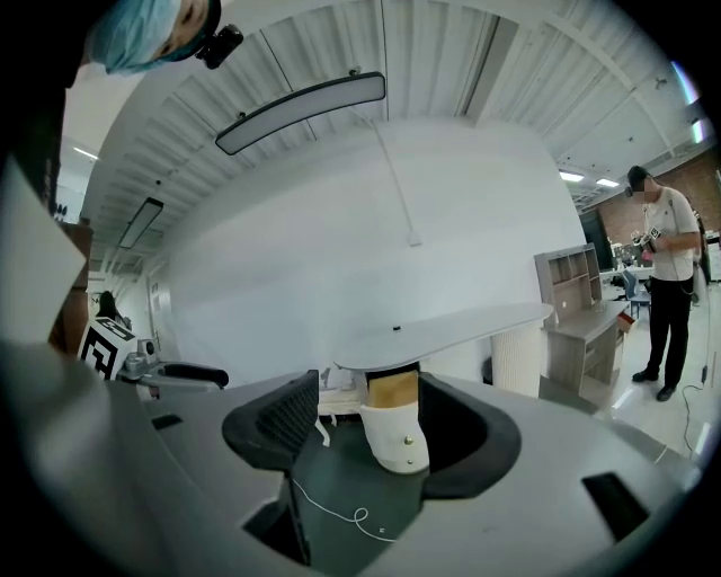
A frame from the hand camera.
**How far off is the small knob located at x=409, y=441 from whoever took this picture, in meters? Answer in a sentence.**
From where the picture was taken, the small knob located at x=409, y=441 is about 0.395m away.

**Work out which of point x=402, y=171 and point x=395, y=399 is closer to the camera. Answer in a sentence.**
Between point x=402, y=171 and point x=395, y=399, the lens is nearest to point x=395, y=399.

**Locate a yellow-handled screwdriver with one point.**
I don't see a yellow-handled screwdriver.

